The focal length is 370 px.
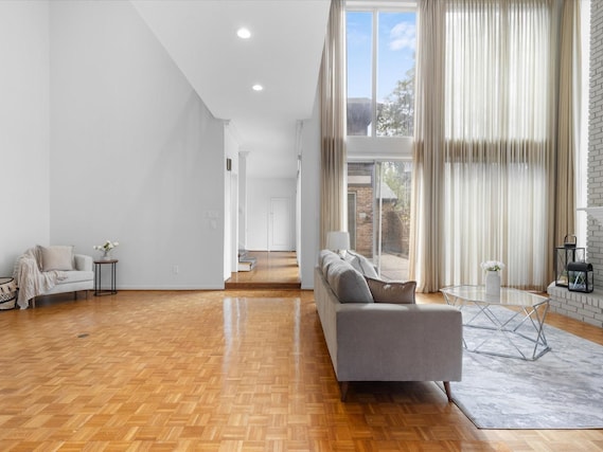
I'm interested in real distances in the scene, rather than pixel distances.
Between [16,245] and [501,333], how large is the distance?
6809 millimetres

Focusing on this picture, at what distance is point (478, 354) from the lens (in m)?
3.40

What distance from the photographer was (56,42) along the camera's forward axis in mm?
6299

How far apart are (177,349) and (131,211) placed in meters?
3.73

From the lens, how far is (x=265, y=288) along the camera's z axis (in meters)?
6.44

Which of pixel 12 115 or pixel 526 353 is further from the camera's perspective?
pixel 12 115

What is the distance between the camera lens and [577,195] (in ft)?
20.9

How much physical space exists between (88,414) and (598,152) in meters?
6.48

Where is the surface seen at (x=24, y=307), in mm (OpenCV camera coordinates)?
(-3872, 1141, 5013)

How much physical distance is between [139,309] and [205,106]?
3606 mm

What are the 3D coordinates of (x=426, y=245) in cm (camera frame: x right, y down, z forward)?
(218, 33, 653)

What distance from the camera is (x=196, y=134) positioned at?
21.0 feet

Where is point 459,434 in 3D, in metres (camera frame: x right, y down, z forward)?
(0.89, 1.17, 2.11)

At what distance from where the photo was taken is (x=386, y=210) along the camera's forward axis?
6784 mm

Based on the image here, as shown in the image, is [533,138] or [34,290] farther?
[533,138]

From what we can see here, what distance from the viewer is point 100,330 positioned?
4002mm

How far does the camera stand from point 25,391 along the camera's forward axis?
2.53 m

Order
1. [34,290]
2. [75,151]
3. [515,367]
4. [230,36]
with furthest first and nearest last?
1. [75,151]
2. [34,290]
3. [230,36]
4. [515,367]

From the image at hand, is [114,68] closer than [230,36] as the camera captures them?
No

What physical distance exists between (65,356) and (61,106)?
16.2ft

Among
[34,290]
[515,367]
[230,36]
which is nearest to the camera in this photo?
[515,367]

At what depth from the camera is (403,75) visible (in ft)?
22.4

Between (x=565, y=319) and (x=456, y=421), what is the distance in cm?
353
